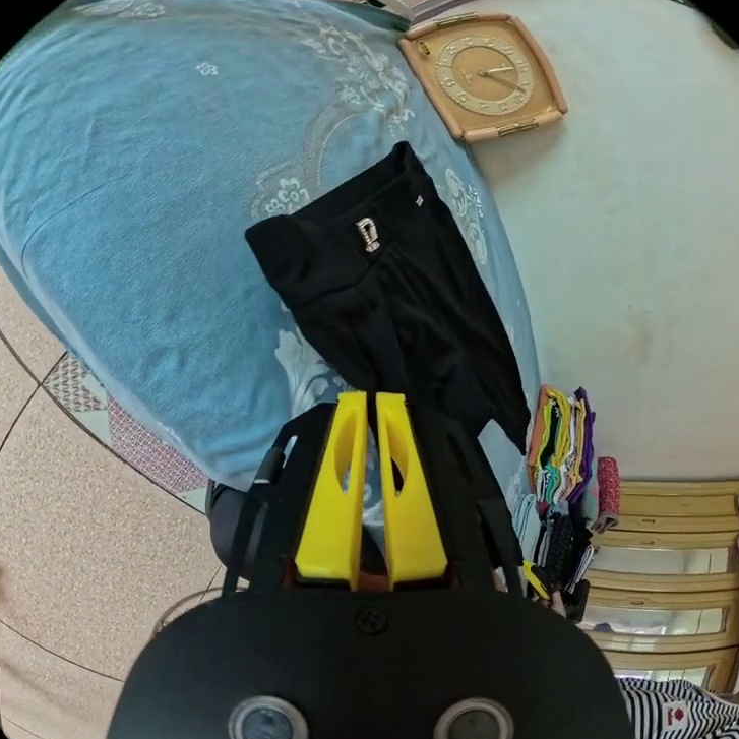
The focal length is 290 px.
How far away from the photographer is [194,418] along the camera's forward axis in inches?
6.71

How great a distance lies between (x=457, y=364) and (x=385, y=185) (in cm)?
25.4

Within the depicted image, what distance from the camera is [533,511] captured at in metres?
0.783

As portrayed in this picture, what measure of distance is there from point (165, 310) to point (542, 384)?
136.1 centimetres

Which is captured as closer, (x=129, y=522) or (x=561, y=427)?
(x=129, y=522)

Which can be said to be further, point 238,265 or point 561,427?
point 561,427

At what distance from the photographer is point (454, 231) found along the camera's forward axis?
45.3 cm

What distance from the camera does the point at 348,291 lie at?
9.66 inches

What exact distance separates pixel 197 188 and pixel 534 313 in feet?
3.621

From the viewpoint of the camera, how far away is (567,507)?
1069mm

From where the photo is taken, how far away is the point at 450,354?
1.291 ft

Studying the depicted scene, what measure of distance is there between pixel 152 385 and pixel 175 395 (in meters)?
0.017

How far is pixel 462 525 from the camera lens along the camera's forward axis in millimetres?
65

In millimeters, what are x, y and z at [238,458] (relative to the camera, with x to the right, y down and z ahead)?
(-100, 66, 196)

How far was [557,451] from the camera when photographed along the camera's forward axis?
85.9 centimetres

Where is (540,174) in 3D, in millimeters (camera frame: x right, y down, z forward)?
(497, -594, 655)

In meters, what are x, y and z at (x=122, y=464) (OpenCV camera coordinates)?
(-0.537, 0.186, 0.456)

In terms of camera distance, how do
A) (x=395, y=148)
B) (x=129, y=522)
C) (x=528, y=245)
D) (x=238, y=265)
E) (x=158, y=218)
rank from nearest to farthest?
(x=158, y=218)
(x=238, y=265)
(x=395, y=148)
(x=129, y=522)
(x=528, y=245)

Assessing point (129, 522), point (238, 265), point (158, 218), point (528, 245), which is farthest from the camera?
point (528, 245)

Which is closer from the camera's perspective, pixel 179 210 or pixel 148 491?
pixel 179 210

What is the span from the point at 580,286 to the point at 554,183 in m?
0.363

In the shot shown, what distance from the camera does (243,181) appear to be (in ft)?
0.621

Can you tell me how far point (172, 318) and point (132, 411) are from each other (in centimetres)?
7.9
